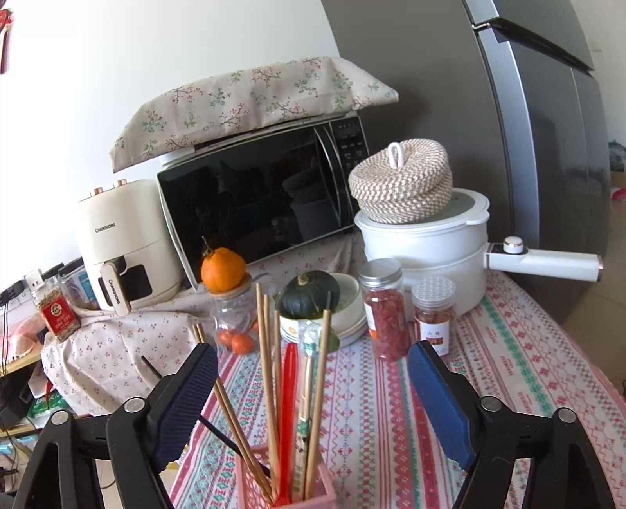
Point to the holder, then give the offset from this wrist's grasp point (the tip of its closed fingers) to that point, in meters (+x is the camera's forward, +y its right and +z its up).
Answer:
[321,502], offset (0.027, 0.004, -0.137)

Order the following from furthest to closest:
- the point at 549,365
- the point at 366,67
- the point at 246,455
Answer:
the point at 366,67 → the point at 549,365 → the point at 246,455

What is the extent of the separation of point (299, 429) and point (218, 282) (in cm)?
31.9

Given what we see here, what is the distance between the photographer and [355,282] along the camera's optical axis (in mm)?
501

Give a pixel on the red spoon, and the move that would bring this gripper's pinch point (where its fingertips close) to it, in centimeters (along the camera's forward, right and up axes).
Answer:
(288, 423), offset (7.0, -2.1, -8.8)

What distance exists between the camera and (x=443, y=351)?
352 millimetres

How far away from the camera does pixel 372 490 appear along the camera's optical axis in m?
0.229

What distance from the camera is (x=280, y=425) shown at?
0.204m

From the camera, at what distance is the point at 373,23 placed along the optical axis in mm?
584

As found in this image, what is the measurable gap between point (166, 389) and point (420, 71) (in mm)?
757

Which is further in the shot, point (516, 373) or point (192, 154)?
point (192, 154)

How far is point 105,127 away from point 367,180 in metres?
0.875

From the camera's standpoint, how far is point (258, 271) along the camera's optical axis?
61.1 centimetres

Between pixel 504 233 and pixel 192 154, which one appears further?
pixel 504 233

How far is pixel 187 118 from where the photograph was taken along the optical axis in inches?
17.44

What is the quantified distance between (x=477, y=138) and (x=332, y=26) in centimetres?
67.1

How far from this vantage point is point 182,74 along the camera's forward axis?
2.356 feet

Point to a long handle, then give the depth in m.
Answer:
[554, 262], 0.325 m

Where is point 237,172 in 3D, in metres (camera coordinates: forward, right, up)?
(0.532, -0.150, 0.179)

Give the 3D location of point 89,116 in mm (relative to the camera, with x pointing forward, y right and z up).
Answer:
(645, -754, 492)
